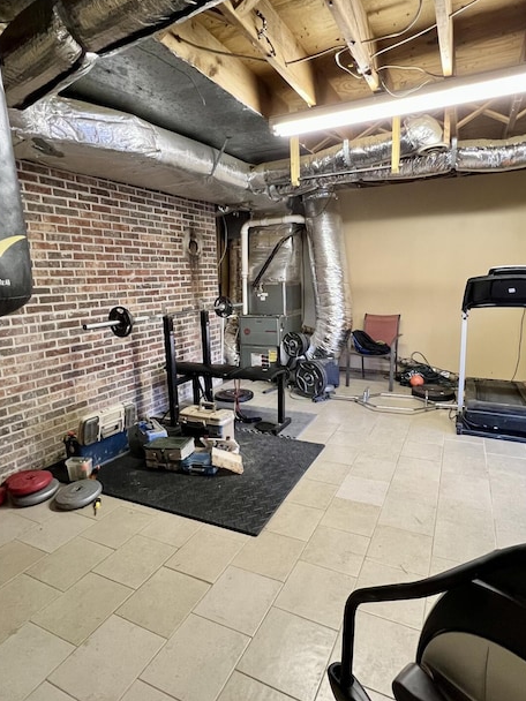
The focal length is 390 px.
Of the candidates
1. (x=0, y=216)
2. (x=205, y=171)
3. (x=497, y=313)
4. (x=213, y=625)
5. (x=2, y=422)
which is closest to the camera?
(x=0, y=216)

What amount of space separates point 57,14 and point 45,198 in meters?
1.72

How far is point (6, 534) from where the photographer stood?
7.67 feet

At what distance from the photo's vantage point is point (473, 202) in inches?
186

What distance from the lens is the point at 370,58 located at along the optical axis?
2.38 meters

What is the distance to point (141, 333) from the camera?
4.01 m

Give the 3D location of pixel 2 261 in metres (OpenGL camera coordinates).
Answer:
(-0.75, 0.26, -1.14)

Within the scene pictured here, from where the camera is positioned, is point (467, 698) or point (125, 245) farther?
point (125, 245)

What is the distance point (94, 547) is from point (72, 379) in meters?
1.54

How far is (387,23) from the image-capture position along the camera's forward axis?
2.38 meters

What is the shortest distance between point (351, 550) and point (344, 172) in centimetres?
312

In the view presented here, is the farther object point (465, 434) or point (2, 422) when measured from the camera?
point (465, 434)

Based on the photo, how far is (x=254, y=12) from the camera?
205cm

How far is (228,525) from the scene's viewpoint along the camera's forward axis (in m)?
2.30

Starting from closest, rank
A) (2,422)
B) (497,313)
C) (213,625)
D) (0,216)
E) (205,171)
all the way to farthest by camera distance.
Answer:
(0,216) < (213,625) < (2,422) < (205,171) < (497,313)

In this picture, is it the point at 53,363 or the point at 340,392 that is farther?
the point at 340,392

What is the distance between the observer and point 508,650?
2.56ft

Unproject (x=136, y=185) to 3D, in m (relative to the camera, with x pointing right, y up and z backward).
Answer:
(-1.20, 1.59, -3.74)

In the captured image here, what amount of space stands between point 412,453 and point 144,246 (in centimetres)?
320

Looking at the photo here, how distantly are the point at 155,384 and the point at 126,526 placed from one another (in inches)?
79.6

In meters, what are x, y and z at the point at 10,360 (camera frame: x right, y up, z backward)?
(-1.79, -0.06, -2.85)

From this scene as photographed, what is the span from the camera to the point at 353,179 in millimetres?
3787

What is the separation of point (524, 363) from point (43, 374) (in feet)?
17.3
